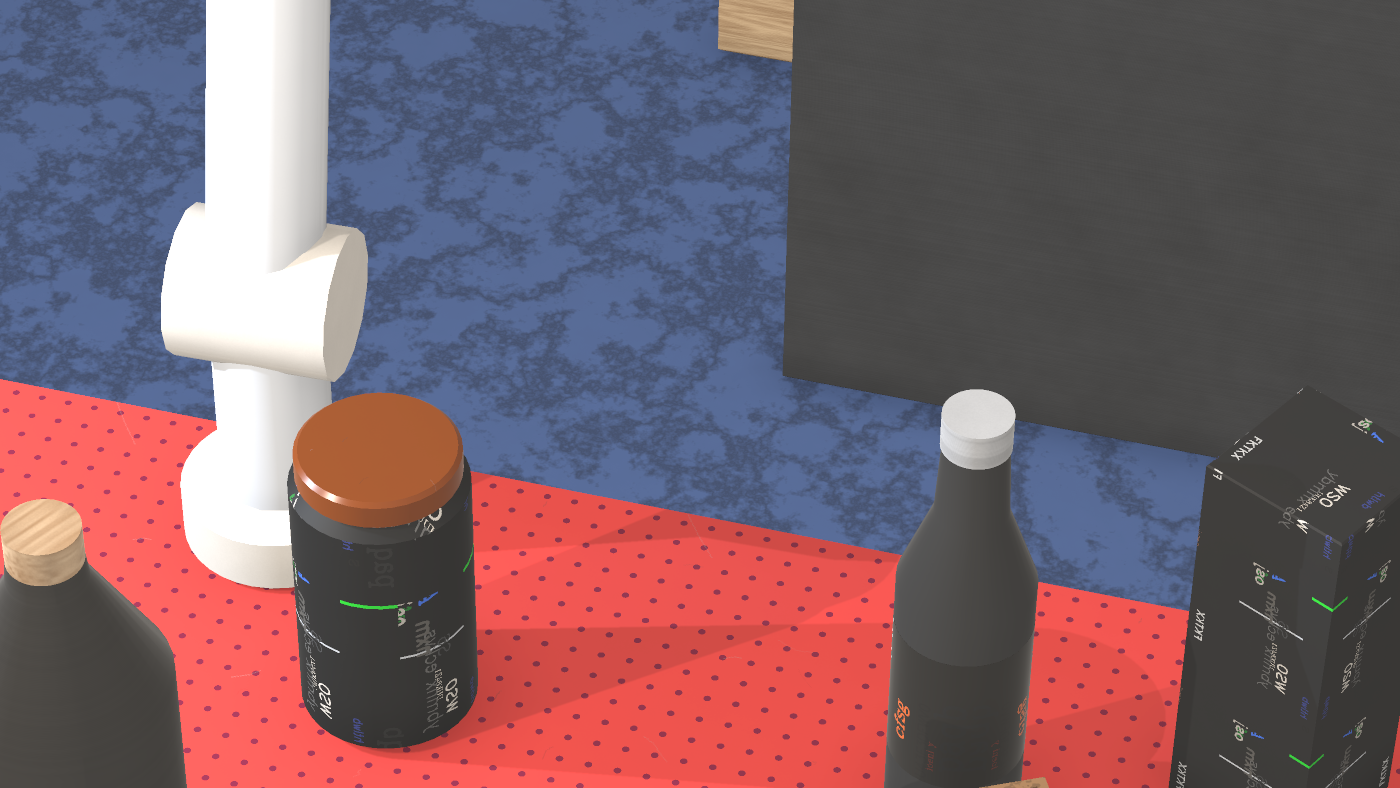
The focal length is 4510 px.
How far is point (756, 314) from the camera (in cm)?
355.7
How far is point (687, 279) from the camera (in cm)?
358.8
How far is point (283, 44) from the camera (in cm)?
192.4
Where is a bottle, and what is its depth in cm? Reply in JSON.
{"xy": [963, 615], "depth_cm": 187.0}
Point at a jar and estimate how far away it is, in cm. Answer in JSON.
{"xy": [383, 570], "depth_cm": 192.5}
